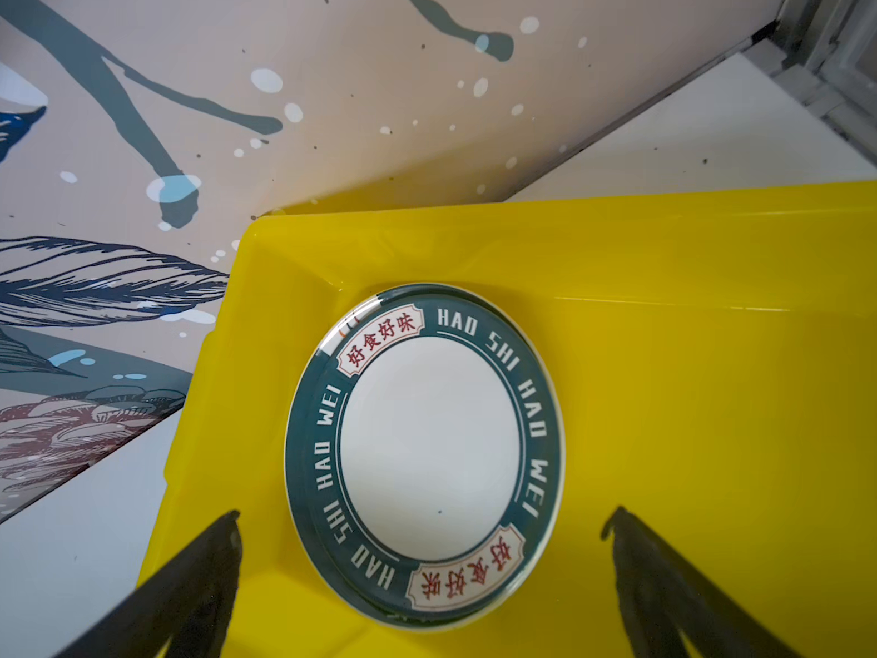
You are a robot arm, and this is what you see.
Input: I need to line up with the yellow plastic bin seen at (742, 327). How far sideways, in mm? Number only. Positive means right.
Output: +170
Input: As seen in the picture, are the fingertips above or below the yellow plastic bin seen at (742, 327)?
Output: below
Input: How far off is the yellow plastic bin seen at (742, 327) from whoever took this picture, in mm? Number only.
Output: 203
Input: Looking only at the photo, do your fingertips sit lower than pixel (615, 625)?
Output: no
